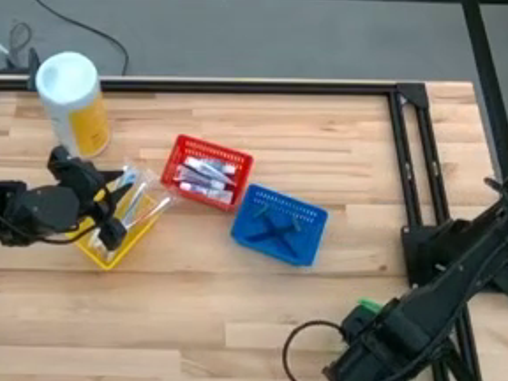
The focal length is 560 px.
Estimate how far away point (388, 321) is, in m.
0.659
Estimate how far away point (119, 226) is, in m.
0.833
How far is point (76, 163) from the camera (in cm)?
80.9
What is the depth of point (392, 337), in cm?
66.3
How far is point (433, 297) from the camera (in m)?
0.651
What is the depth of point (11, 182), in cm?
79.1
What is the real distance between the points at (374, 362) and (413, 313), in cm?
8.8
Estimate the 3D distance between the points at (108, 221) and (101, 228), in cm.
1.9
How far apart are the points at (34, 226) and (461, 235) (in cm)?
64.1
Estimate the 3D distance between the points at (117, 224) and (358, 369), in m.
0.381
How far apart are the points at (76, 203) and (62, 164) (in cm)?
6.0
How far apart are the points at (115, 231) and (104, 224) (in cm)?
2.0
